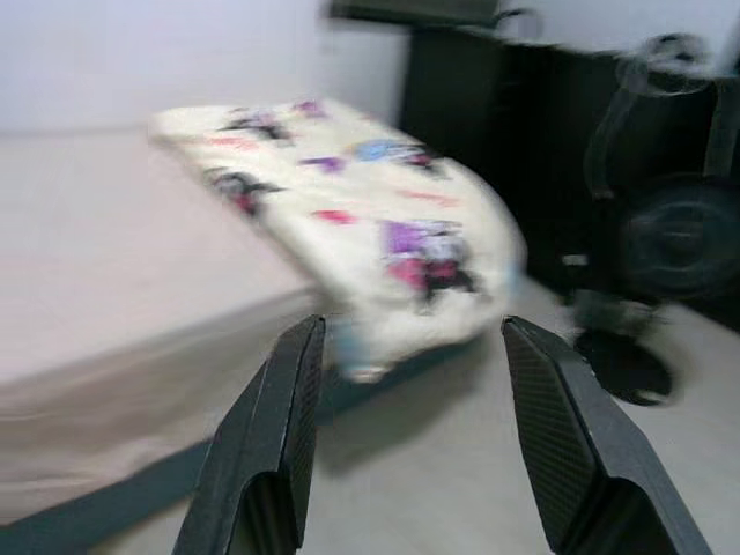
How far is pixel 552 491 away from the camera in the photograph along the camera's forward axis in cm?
8.2

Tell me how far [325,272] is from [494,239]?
18.30 inches

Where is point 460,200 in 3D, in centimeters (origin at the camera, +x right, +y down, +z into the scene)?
(21.7, -17.2, 115.3)

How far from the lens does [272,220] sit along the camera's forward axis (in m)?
0.93

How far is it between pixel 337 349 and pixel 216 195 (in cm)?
46.6

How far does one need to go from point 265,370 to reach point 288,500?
0.081ft

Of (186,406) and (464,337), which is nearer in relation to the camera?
(186,406)

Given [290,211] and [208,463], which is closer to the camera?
[208,463]

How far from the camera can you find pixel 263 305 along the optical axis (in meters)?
0.80

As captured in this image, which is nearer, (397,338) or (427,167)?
(397,338)

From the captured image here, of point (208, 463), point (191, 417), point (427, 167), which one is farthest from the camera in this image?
point (427, 167)

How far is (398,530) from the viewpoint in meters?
0.91

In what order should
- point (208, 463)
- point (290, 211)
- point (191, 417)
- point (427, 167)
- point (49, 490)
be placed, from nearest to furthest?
point (208, 463), point (49, 490), point (191, 417), point (290, 211), point (427, 167)

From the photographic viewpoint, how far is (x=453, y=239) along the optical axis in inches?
40.12

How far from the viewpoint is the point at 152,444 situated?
2.495 ft

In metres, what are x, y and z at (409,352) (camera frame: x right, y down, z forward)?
(0.068, 0.147, 0.854)

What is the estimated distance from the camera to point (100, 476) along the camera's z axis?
714mm

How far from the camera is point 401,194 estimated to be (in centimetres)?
112.9

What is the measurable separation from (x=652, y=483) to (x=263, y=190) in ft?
3.26

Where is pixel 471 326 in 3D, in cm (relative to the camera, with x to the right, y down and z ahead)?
(20.2, 11.4, 96.3)

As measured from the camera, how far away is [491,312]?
1.02 m

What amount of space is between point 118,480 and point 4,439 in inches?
7.15

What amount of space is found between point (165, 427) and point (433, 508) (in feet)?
1.80
